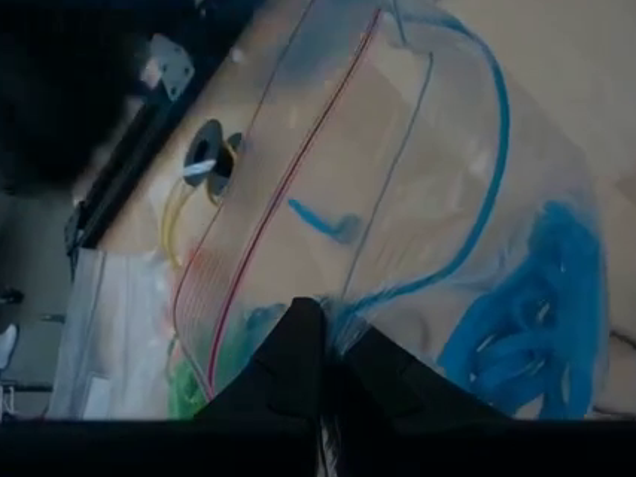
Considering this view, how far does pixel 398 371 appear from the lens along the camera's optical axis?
7.2 cm

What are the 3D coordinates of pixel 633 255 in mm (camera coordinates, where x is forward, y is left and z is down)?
(238, -148, 8)

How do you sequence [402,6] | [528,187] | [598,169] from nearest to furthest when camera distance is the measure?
[598,169]
[528,187]
[402,6]

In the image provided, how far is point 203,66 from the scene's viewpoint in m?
0.553

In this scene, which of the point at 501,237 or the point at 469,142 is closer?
the point at 501,237

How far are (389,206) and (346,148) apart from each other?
73 millimetres

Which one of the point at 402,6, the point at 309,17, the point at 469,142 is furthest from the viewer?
the point at 309,17

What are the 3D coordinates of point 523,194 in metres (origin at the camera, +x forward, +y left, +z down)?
(0.278, -0.114, -0.025)

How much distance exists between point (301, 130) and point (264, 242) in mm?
105

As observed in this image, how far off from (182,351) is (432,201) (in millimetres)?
249

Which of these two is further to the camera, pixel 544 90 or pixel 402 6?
pixel 402 6

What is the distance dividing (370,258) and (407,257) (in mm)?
32

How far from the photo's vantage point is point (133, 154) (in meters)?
0.623

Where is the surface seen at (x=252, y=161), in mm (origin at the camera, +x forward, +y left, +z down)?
(469, 65, -75)

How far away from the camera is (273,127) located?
460 mm

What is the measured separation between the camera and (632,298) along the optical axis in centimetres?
23.4

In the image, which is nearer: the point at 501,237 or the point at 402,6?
the point at 501,237

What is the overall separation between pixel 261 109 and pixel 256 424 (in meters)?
0.466

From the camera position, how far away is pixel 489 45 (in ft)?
1.045

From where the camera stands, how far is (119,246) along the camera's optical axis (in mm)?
623

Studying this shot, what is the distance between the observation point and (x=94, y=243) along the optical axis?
26.48 inches

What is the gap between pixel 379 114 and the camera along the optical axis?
0.375m

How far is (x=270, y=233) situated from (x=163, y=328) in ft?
0.448
